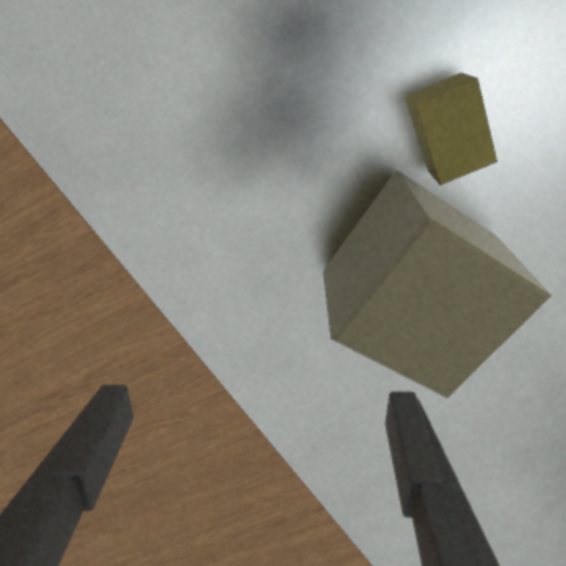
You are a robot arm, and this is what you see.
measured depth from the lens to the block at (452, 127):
16.9 centimetres.
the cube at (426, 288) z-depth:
16.1 centimetres.
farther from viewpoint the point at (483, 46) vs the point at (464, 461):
The point at (464, 461).
